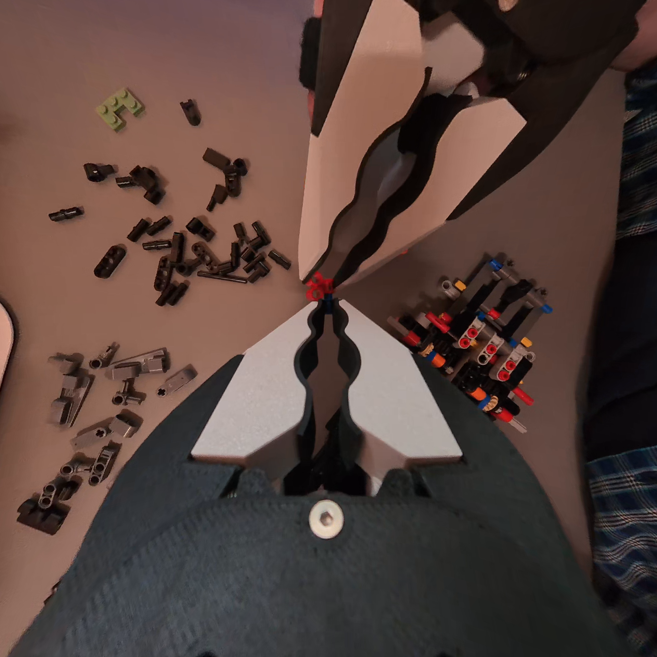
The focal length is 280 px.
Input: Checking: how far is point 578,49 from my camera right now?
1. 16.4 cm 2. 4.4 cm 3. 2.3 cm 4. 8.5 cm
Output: 4
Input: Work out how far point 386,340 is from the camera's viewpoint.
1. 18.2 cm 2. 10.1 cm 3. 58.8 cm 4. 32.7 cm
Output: 2
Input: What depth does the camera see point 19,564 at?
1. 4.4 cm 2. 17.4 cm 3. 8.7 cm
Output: 2
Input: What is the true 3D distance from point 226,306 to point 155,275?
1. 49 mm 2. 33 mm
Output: 1
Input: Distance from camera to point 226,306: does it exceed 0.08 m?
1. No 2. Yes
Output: 2
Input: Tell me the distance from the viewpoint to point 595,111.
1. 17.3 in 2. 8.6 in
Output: 2
